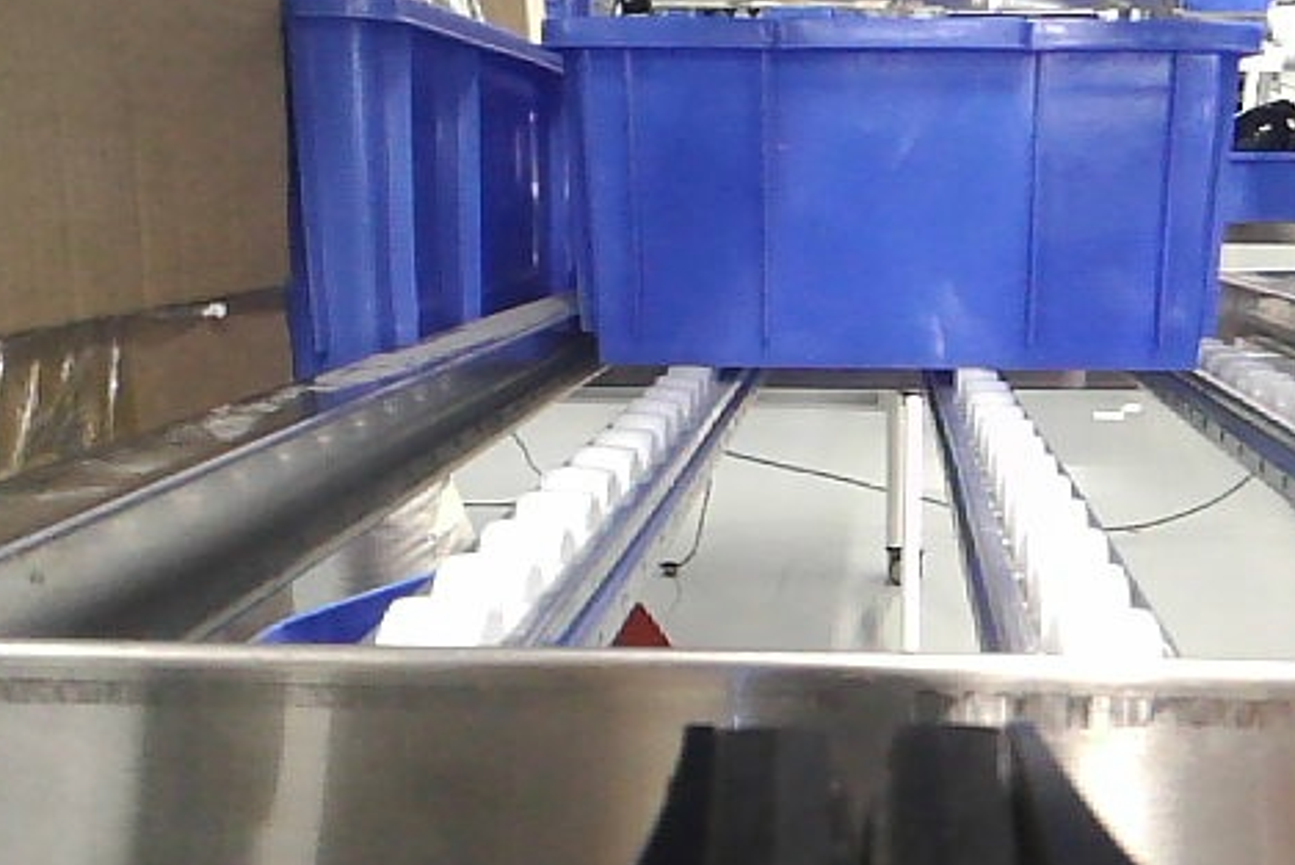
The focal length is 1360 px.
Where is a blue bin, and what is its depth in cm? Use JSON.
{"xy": [821, 189], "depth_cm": 68.4}
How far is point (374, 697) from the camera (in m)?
0.219
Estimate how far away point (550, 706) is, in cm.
21.9
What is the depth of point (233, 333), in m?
0.549
